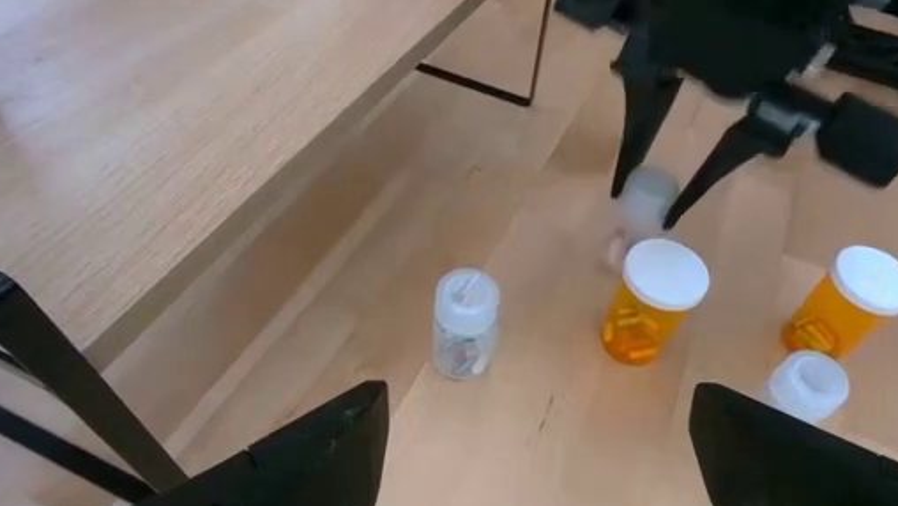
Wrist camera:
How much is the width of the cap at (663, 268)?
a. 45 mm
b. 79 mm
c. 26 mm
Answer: a
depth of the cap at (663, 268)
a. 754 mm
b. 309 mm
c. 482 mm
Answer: b
